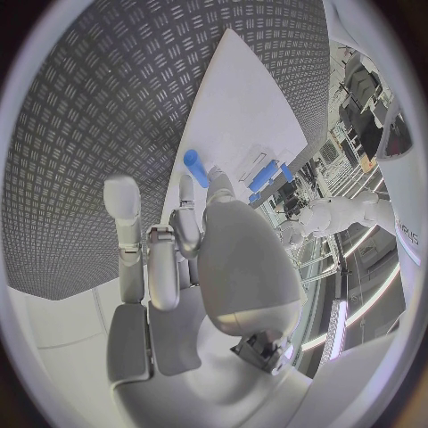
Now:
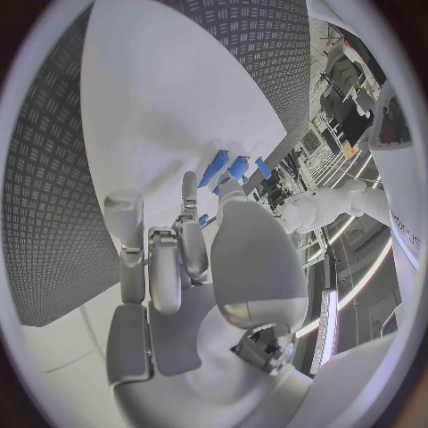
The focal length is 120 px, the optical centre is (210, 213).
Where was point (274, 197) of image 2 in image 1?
[290, 206]
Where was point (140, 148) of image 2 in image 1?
[214, 140]
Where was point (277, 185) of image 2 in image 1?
[294, 193]
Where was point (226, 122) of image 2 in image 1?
[266, 132]
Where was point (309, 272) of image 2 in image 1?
[321, 285]
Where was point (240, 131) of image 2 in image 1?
[273, 139]
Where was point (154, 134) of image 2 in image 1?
[225, 132]
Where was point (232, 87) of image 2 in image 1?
[275, 108]
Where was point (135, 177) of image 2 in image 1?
[202, 162]
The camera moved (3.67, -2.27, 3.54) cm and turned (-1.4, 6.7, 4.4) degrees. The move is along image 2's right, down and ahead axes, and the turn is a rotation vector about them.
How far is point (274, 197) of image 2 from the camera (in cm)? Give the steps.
In image 1: (290, 206)
Lens distortion: too large to triangulate
Depth: about 168.1 cm
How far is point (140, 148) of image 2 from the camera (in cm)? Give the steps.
In image 1: (214, 140)
Lens distortion: too large to triangulate
Depth: about 7.2 cm
